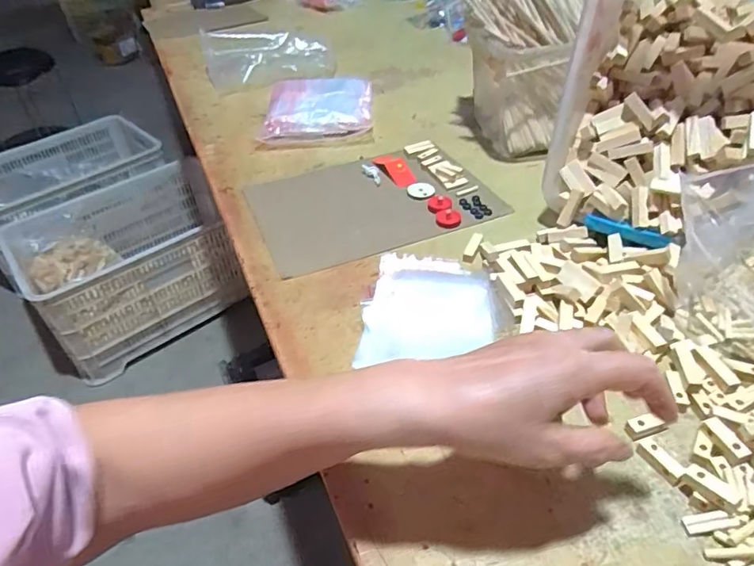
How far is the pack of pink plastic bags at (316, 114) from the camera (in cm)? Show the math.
Opposite edges: (266, 112), (371, 108)
Real span ≈ 17.7 cm
Span in the image = √((371 - 266)² + (112 - 108)²) = 105 px
Focal length ≈ 520 px
Distance from the camera = focal length × real span / span in the image = 520 × 17.7 / 105 = 87.7 cm
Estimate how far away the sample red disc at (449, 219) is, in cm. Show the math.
Opposite edges: (435, 218), (461, 218)
Real span ≈ 3.1 cm
Span in the image = 461 - 435 = 26 px
Distance from the camera = focal length × real span / span in the image = 520 × 3.1 / 26 = 62.0 cm
